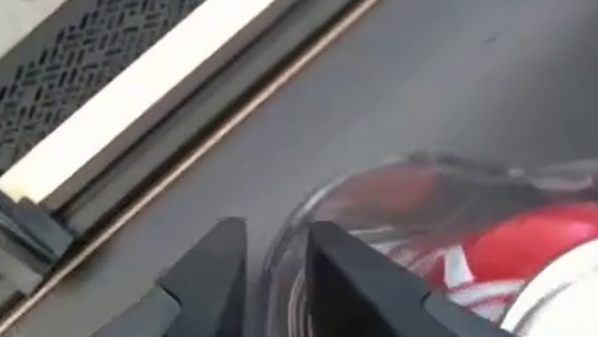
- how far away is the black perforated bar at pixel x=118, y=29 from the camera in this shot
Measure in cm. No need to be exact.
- 51 centimetres
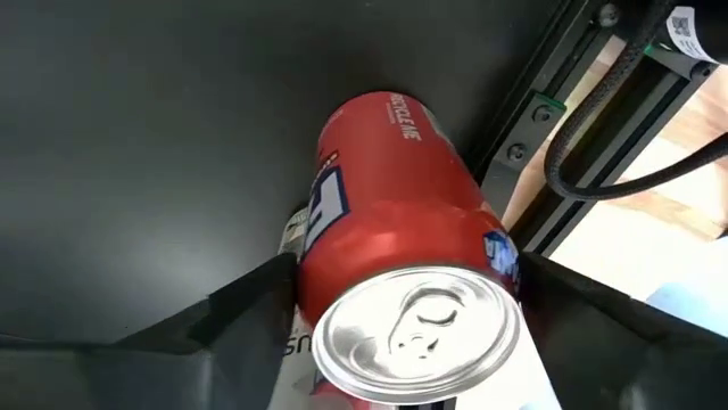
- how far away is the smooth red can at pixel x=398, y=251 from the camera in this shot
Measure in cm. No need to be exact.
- 8 centimetres
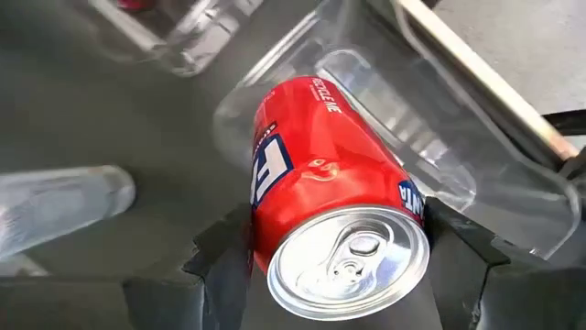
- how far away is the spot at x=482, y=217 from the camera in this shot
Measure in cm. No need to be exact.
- 31 centimetres
